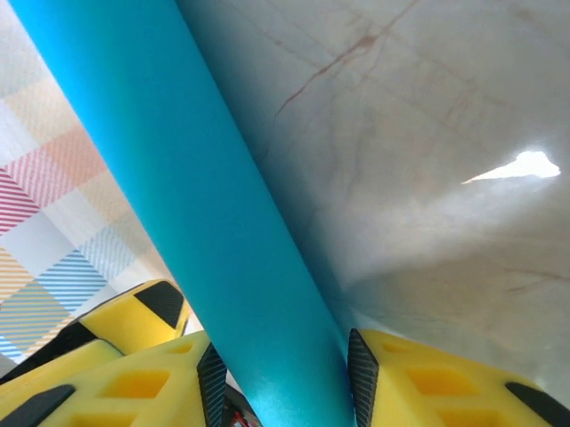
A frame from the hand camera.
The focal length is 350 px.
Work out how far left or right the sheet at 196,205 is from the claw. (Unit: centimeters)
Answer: 1.7 centimetres to the left, more or less.
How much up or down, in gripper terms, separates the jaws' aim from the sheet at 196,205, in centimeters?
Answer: Shift 4.6 centimetres up to line up.
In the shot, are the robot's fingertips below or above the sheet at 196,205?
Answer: The robot's fingertips appear below the sheet at 196,205 in the shot.
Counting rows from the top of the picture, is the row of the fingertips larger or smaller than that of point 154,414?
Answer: The row number is smaller for the fingertips.
